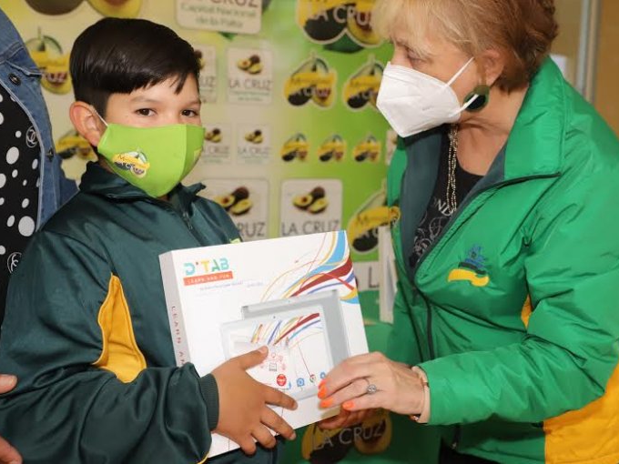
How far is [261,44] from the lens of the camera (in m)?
2.49

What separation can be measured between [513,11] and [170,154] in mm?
748

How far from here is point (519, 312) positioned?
56.6 inches

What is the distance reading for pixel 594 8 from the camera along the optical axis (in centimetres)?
417

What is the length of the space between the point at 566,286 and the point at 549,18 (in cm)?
59

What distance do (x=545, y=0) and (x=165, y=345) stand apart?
105cm

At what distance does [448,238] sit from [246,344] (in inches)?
20.2

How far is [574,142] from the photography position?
1.33 m

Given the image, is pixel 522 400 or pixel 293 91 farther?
pixel 293 91

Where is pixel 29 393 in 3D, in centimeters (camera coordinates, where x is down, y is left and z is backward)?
(26, 44, -109)

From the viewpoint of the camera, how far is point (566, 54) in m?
4.25

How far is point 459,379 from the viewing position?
1265 millimetres

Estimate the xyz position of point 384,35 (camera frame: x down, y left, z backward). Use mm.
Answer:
(-443, -170, -1511)

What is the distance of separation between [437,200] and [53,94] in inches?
52.4

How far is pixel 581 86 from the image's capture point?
4237 mm

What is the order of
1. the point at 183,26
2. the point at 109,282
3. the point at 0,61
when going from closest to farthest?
the point at 109,282 < the point at 0,61 < the point at 183,26

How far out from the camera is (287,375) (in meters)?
1.26

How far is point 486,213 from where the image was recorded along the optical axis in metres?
1.40

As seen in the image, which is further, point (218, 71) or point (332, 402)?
point (218, 71)

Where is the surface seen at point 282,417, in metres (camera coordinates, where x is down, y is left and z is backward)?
(0.34, 0.05, -1.25)

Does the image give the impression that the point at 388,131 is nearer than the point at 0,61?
No

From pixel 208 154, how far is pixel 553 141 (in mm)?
1394

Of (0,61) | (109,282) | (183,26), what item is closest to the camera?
(109,282)
